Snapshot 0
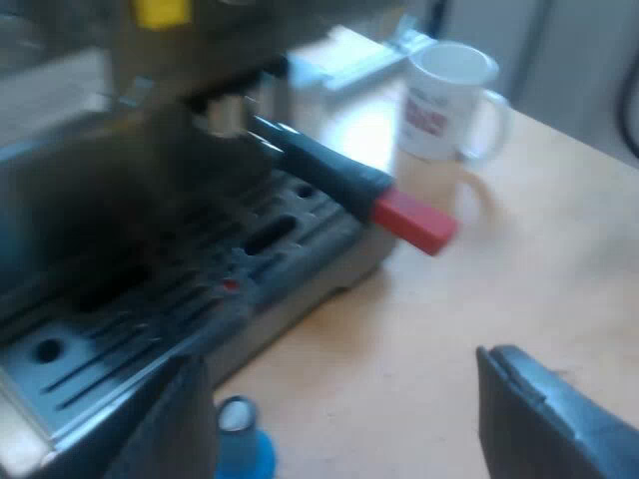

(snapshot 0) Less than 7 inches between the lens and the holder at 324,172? No.
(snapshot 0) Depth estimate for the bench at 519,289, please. ~20.1 inches.
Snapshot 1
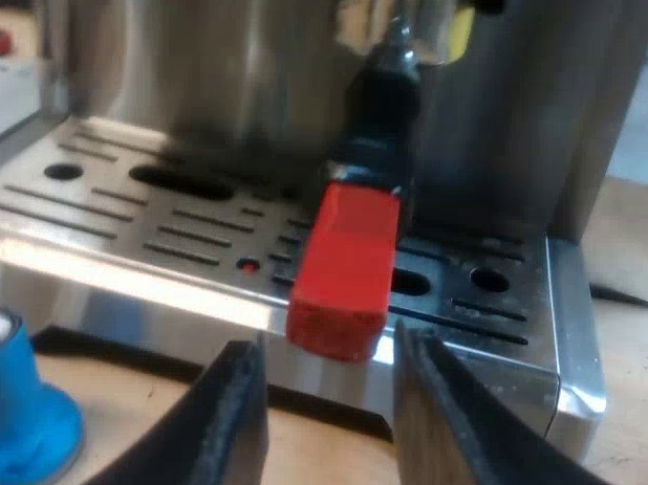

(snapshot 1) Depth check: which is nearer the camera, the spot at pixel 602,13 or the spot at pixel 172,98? The spot at pixel 602,13.
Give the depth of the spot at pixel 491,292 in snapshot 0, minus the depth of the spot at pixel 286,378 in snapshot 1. 9.5 inches.
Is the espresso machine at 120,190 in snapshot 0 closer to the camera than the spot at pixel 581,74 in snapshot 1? No.
